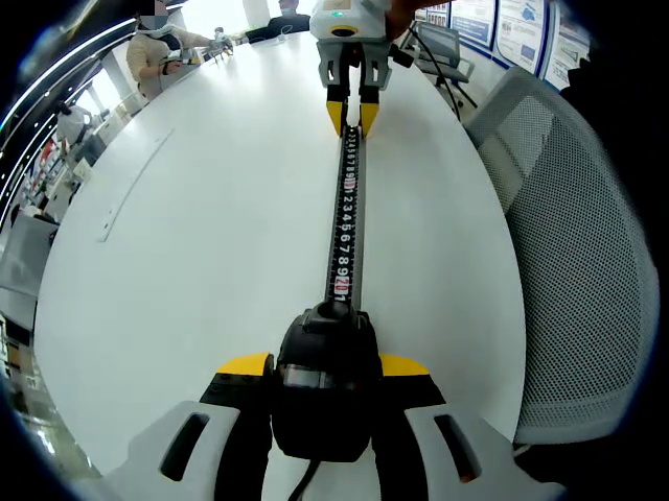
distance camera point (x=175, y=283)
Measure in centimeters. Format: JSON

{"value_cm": 19.0}

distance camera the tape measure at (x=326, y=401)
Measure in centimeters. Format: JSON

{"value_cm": 7.0}

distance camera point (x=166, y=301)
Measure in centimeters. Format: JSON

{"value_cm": 18.2}

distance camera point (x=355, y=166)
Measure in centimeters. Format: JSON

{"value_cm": 22.3}

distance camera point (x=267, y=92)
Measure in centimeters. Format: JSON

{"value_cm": 36.3}

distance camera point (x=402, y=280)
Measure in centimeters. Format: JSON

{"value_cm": 17.6}

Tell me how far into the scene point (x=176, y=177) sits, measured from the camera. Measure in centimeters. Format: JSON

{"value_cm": 26.6}

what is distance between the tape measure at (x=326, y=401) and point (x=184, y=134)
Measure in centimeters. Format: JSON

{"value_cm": 50.2}

